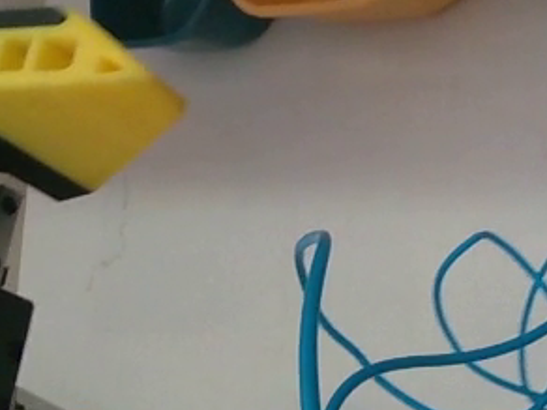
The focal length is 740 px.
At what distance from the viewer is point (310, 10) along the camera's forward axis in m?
0.389

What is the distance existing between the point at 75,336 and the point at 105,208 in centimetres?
12.3

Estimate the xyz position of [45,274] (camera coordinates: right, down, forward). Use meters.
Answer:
(-0.224, 0.068, 0.741)

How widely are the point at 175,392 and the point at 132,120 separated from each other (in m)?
0.412

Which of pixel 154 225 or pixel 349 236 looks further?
pixel 154 225

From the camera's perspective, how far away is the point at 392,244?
1.370 ft

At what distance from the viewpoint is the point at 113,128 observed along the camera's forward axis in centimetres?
19.1

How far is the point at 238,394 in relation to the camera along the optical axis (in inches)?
20.00

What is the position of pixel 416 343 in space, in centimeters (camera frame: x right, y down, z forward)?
(7.8, 7.6, 40.0)

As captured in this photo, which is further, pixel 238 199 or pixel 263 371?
pixel 238 199

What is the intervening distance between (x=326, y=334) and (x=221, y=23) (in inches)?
8.22

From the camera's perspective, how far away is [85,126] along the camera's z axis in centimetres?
19.1

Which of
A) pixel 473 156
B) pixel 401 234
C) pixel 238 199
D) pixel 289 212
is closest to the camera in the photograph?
pixel 473 156

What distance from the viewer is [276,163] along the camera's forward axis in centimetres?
49.6

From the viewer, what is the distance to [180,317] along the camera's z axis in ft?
1.850

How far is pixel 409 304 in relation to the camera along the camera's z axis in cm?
40.5

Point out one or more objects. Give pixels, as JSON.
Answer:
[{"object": "thin blue cable", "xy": [540, 307]}]
